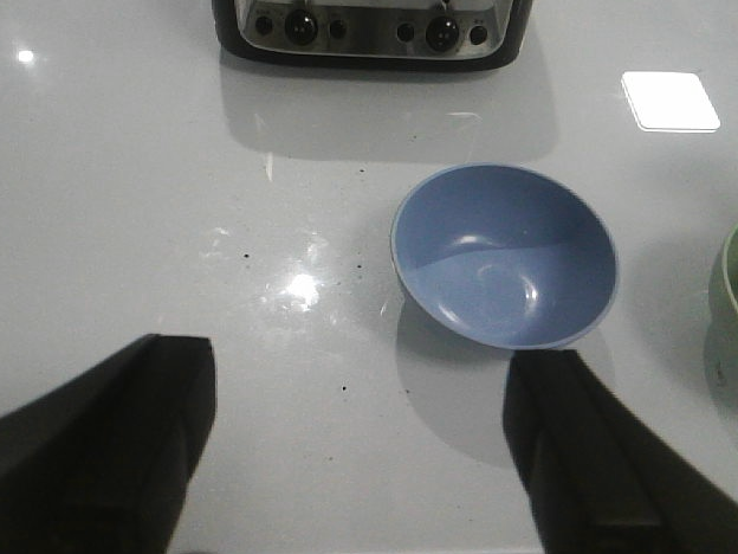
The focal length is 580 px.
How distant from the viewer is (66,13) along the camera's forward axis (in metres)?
0.537

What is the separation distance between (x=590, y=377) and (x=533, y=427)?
1.5cm

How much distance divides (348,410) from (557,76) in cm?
36.2

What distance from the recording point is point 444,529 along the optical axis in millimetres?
313

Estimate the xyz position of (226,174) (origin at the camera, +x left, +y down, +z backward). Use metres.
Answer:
(0.108, -0.078, -0.438)

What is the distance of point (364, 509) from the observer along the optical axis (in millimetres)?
316

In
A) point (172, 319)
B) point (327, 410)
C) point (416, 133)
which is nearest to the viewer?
point (327, 410)

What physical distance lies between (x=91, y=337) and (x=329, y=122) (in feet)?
0.794

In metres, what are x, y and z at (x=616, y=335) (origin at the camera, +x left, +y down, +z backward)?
(-0.161, 0.038, -0.380)

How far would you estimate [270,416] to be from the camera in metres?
0.340

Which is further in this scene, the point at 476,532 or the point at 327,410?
the point at 327,410

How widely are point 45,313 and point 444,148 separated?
30.7cm

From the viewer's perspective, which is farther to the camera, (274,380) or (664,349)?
(664,349)

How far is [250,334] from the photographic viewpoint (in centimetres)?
36.7

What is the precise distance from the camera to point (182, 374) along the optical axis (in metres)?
0.099

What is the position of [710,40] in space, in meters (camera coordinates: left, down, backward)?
(-0.332, -0.230, -0.557)

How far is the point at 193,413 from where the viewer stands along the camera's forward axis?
0.325 ft

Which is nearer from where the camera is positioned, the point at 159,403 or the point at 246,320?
the point at 159,403

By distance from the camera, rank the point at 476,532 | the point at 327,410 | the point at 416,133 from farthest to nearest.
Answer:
the point at 416,133, the point at 327,410, the point at 476,532

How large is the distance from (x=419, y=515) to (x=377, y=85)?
1.137 ft

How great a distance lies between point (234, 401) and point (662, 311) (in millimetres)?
283

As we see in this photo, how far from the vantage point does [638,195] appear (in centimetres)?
44.5

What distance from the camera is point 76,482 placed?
0.076 metres
